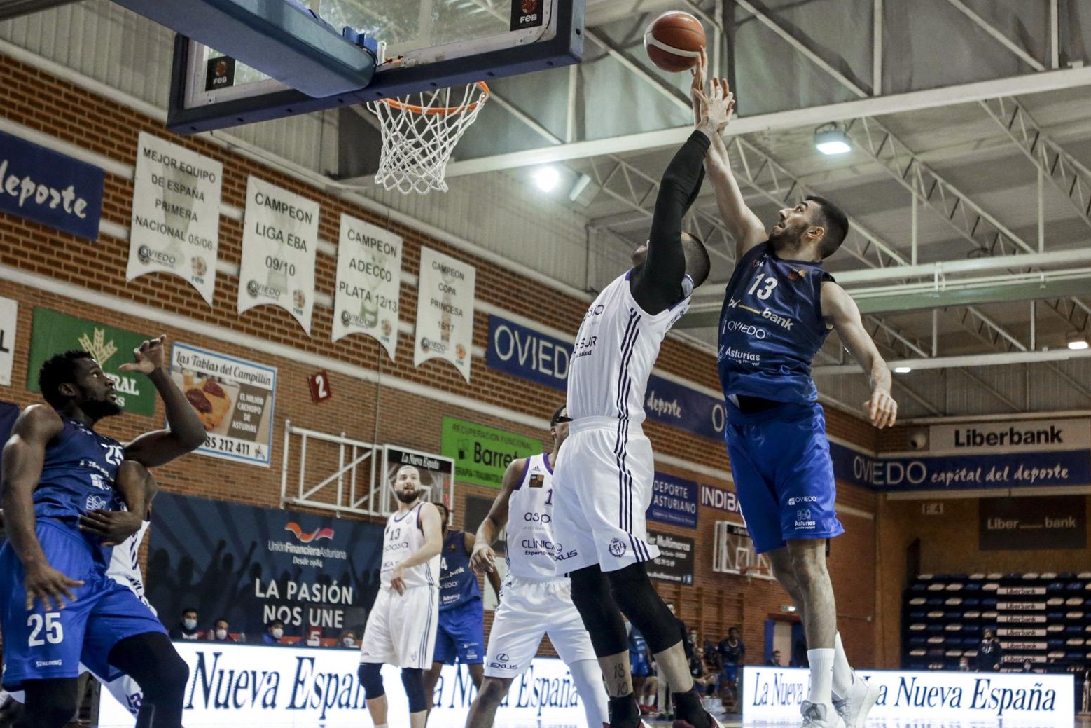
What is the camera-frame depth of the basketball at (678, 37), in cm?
565.6
